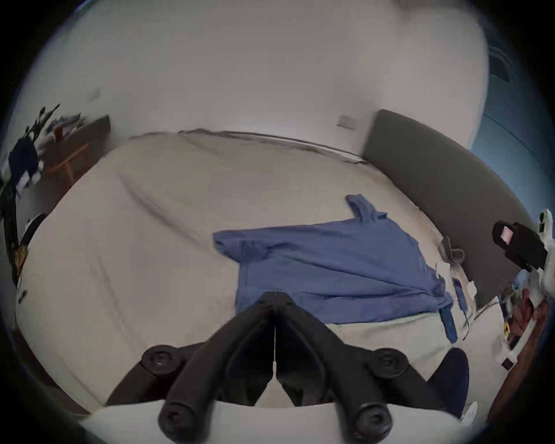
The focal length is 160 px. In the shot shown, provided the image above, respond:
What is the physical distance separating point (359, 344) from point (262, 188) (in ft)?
1.73

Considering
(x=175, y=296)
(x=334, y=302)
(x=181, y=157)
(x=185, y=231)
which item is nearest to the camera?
(x=175, y=296)

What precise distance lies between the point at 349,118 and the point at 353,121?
4.9cm

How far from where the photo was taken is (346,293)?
1.050ft

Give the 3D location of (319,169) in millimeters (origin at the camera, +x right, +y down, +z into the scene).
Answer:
(217, -273, 803)

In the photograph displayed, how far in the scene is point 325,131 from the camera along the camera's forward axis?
1163 millimetres

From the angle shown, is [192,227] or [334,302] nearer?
[334,302]

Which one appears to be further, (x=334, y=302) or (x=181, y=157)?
(x=181, y=157)

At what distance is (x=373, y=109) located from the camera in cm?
102.2

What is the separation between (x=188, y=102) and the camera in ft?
2.75

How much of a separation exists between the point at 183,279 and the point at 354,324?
354 mm

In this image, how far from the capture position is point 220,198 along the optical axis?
479 mm

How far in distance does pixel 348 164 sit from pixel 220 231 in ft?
3.21

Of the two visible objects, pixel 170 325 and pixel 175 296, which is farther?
pixel 175 296

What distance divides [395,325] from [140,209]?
74.4 centimetres

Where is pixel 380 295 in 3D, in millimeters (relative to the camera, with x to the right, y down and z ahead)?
(258, 182, 334)

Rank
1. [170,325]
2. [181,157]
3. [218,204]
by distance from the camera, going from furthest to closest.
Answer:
[181,157]
[218,204]
[170,325]

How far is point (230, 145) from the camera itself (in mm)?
837

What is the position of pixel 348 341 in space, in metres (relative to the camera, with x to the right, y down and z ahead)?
(0.135, 0.228, 0.242)

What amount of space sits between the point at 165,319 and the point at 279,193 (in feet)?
1.60

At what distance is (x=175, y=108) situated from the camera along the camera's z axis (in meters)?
0.84

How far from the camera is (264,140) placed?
1.01 m

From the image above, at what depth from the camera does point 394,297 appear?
329mm
